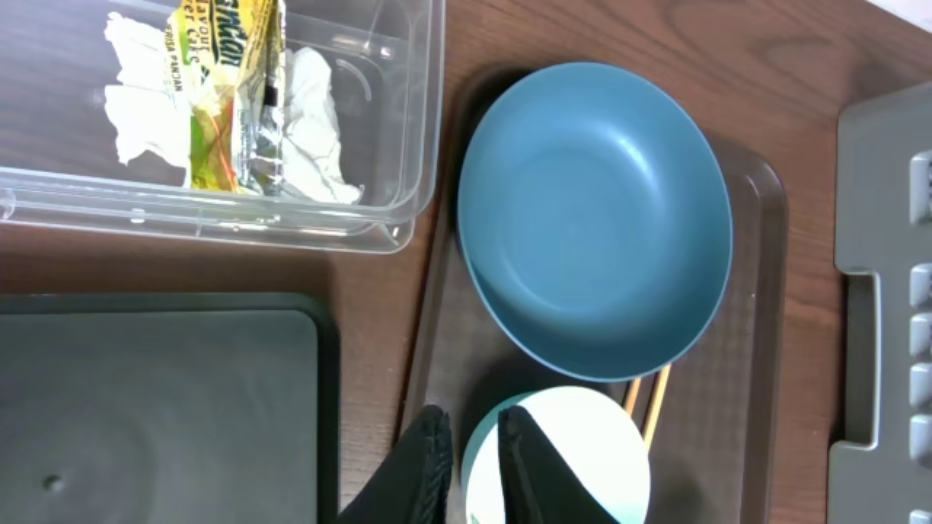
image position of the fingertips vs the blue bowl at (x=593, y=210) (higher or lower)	Lower.
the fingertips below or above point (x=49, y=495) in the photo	Above.
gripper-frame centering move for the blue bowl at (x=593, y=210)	Right 0.091 metres, down 0.046 metres.
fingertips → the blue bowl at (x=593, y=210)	0.277 metres.
